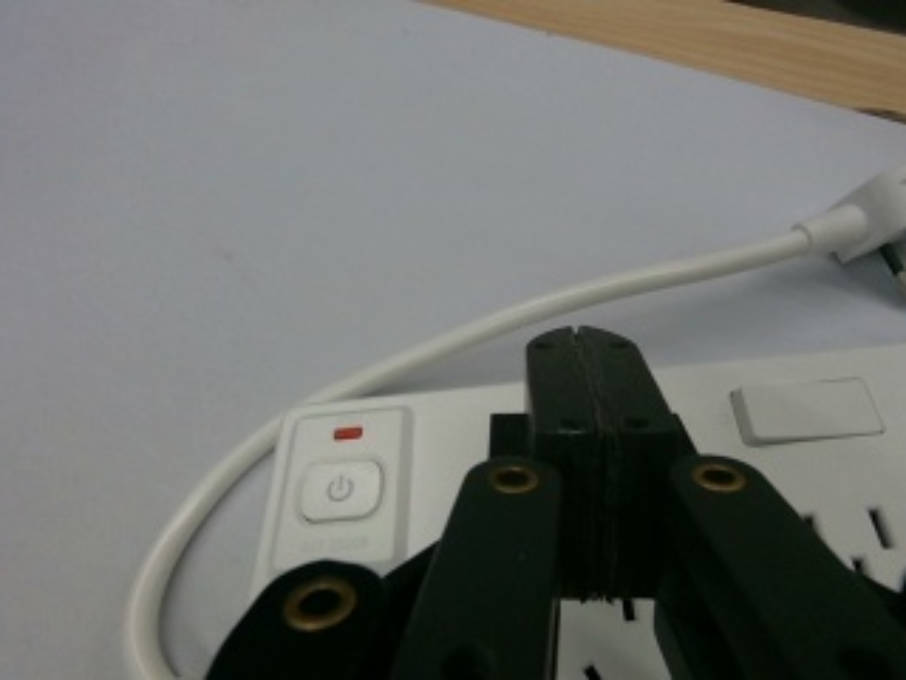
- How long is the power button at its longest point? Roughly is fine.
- 0.02 m
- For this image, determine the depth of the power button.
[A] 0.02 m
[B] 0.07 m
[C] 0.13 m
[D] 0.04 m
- [C] 0.13 m
